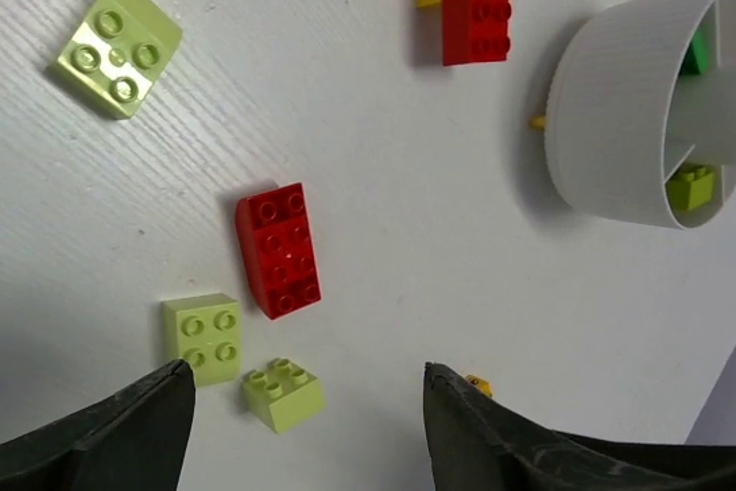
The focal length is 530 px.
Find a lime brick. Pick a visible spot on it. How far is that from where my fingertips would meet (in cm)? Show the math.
Where the fingertips would meet: pixel (306, 374), depth ≈ 14.9 cm
Lime brick: pixel (202, 324), depth ≈ 24.4 cm
Forward = object depth - fingertip depth = 24.4 - 14.9 = 9.5 cm
Right of the fingertips ≈ -5.1 cm
Down from the fingertips ≈ -1.3 cm
Distance = √(forward² + right² + down²) = √(9.5² + (-5.1)² + (-1.3)²) = 10.9 cm
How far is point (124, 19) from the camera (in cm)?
19.4
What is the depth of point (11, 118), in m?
0.199
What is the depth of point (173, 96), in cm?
23.1
